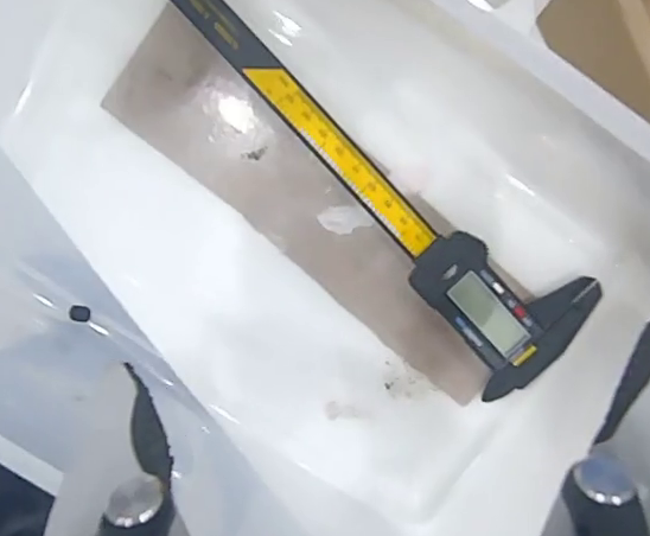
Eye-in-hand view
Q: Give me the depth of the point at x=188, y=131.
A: 0.265 m
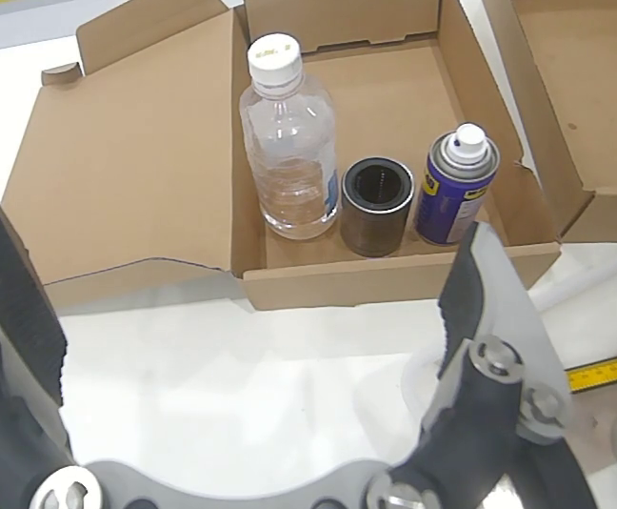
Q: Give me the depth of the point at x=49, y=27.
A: 1.879 m
